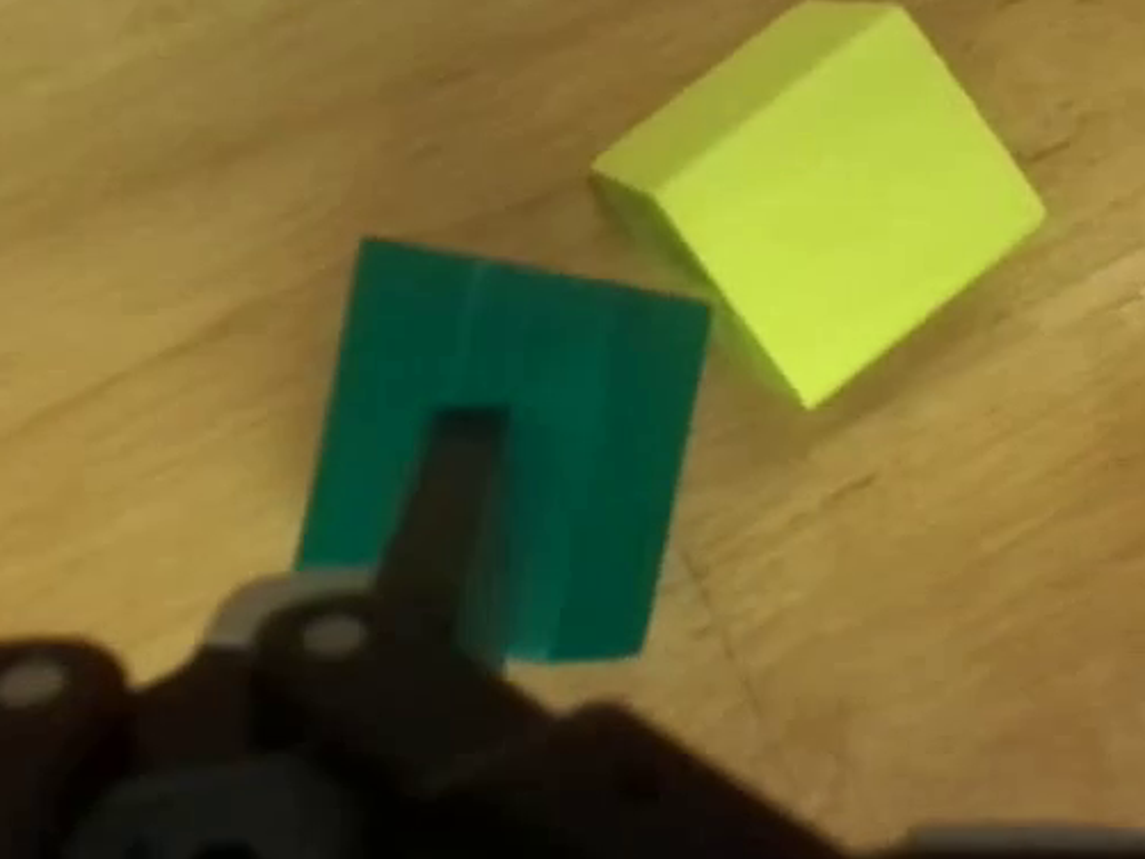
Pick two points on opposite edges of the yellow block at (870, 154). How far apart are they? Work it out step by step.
Real size ~ 3.5 cm
Opposite edges: (700, 286), (962, 83)
Size in the image = sqrt((962 - 700)**2 + (286 - 83)**2) = 331 px
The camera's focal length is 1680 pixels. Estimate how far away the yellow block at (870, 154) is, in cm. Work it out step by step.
Distance from the camera = focal length * real size / size in the image = 1680 * 3.5 / 331 = 17.8 cm
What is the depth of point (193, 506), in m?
0.193
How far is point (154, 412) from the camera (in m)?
0.192
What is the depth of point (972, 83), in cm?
20.9
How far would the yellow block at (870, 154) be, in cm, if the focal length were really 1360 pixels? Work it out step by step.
Distance from the camera = focal length * real size / size in the image = 1360 * 3.5 / 331 = 14.4 cm
